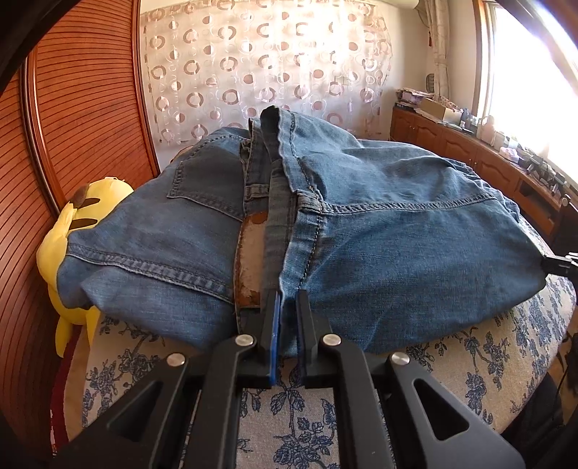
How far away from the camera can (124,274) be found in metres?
0.11

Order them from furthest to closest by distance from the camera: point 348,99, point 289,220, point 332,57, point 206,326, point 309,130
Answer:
1. point 348,99
2. point 332,57
3. point 309,130
4. point 289,220
5. point 206,326

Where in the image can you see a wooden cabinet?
(469, 151)

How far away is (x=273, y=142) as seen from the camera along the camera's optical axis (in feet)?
0.55

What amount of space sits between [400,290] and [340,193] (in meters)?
0.08

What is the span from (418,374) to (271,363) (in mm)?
52

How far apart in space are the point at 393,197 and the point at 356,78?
2.06m

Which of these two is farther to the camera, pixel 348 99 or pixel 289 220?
pixel 348 99

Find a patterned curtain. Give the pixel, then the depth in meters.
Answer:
(260, 65), 1.426 meters

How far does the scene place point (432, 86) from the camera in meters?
1.43

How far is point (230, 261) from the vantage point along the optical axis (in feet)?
0.45

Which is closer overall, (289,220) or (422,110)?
(289,220)

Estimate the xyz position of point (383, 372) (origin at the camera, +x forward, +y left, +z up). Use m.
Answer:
(0.065, -0.035, -0.048)

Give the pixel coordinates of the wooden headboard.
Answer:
(72, 119)

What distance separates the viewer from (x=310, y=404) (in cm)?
10.5

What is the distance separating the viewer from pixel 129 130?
0.73 metres

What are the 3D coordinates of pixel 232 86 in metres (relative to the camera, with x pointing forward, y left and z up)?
(1.511, 0.464, 1.299)

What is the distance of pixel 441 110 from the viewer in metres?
1.22

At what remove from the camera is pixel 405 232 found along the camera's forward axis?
148 mm

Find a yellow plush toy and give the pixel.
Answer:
(53, 255)

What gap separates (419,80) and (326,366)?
2.65 m
